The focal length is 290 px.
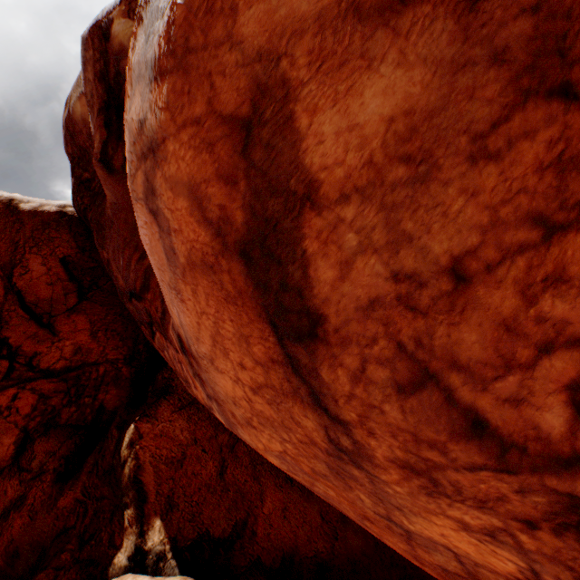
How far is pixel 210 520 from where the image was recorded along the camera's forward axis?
303 inches

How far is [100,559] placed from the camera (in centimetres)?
750

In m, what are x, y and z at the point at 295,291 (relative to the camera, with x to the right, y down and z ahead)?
(0.05, 0.01, 2.41)

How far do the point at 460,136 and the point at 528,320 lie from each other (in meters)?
1.41

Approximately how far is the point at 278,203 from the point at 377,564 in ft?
31.5

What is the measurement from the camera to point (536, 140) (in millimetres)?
1896

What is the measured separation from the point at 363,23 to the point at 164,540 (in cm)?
1063

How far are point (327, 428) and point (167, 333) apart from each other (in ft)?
15.0

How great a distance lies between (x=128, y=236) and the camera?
269 inches

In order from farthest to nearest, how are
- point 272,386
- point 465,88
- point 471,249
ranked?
point 272,386 → point 465,88 → point 471,249

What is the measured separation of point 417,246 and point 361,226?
0.45m

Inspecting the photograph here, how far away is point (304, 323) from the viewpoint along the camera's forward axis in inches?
94.3

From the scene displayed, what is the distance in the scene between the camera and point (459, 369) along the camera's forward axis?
192 centimetres

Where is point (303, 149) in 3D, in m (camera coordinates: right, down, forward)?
(0.11, -1.15, 2.37)

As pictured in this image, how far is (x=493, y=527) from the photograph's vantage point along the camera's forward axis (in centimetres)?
212

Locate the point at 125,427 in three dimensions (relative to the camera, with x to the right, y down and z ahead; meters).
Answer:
(-5.76, 4.80, 10.15)

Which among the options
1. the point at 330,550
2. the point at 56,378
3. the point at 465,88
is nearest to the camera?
the point at 465,88

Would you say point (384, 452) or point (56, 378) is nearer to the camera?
point (384, 452)

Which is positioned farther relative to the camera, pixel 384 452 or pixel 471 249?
pixel 384 452

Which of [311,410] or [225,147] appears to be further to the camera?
[311,410]

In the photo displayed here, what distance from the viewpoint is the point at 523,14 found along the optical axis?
6.78 feet

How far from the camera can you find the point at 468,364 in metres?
1.90

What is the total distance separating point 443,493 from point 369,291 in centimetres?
163
